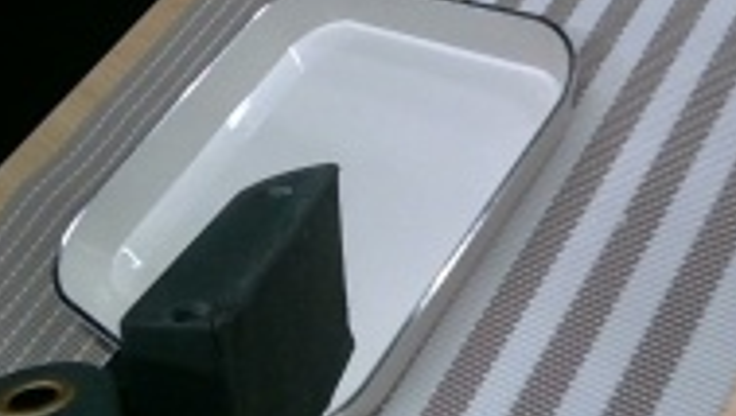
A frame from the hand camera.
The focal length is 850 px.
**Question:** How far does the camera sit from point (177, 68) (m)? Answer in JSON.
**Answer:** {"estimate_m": 0.381}

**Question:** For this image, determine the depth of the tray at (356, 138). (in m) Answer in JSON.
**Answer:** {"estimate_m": 0.299}

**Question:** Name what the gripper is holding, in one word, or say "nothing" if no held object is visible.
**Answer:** Nothing

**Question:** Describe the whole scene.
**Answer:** A white rectangular tray with rounded corners and a thin dark rim sits on striped woven material. A dark gripper part reaches in from the bottom of the view, over the tray. A strip of light wood edge and a black area are visible at the upper left.

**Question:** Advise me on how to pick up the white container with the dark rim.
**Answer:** Grip it gently by one of its raised side walls and keep it level as you lift.

